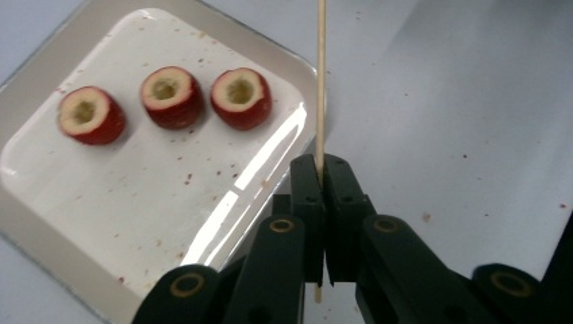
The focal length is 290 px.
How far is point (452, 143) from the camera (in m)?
0.155
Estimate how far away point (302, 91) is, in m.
0.160
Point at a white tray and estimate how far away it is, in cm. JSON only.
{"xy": [39, 223], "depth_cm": 14.8}
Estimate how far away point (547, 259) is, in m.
0.139
